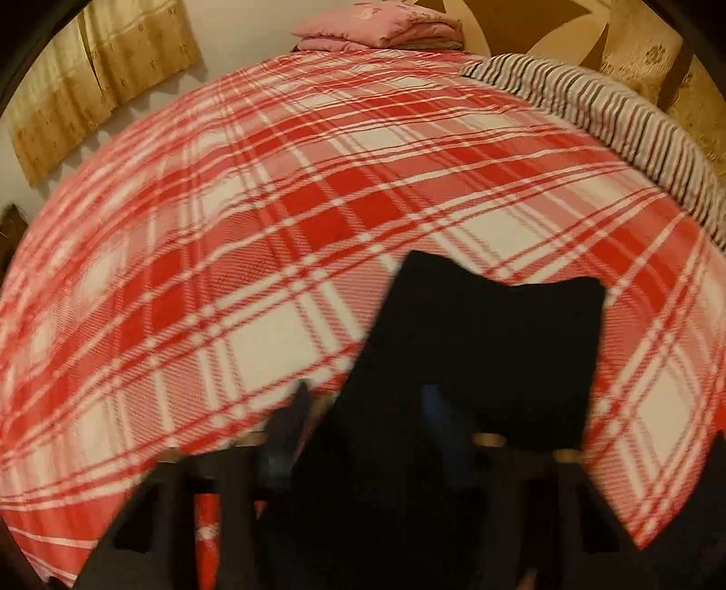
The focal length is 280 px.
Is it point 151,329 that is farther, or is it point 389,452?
point 151,329

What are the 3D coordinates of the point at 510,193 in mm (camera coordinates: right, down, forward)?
(120, -98, 193)

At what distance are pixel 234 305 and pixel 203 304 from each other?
0.026m

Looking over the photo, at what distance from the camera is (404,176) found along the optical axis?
0.212 m

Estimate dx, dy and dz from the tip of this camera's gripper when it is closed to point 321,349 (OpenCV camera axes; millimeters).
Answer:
(-23, -17, 14)

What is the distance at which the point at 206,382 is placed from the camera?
13.9cm

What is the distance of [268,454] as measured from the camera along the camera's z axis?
0.235 feet

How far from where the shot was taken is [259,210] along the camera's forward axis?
203 millimetres

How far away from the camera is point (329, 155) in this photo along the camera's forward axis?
23.6 centimetres

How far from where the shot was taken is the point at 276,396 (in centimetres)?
13.2

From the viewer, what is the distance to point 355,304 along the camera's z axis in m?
0.154

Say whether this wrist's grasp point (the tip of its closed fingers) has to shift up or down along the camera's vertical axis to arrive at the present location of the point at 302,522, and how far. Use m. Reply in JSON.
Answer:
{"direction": "down", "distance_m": 0.058}

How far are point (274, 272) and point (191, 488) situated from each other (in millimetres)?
138

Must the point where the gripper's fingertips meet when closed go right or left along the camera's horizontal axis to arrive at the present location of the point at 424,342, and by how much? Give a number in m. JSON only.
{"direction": "right", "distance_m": 0.029}

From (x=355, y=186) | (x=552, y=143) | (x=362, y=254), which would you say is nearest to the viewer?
(x=362, y=254)

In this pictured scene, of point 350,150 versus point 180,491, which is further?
point 350,150

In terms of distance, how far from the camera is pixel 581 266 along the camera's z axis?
15.0 centimetres

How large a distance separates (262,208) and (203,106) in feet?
1.838

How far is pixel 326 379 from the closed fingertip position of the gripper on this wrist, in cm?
2.1

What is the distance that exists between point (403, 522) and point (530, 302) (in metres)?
0.131

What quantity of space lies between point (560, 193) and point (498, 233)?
0.105 m

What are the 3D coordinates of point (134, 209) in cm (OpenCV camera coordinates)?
(-28.5, -12.8, 24.1)

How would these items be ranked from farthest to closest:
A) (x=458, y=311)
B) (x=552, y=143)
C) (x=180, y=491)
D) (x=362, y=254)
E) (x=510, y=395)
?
(x=552, y=143), (x=362, y=254), (x=458, y=311), (x=510, y=395), (x=180, y=491)

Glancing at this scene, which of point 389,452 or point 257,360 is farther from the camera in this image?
point 257,360

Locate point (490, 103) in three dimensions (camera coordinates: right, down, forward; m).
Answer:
(0.192, -0.321, 0.306)

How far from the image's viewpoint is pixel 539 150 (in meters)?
0.234

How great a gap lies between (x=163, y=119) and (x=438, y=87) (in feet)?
2.388
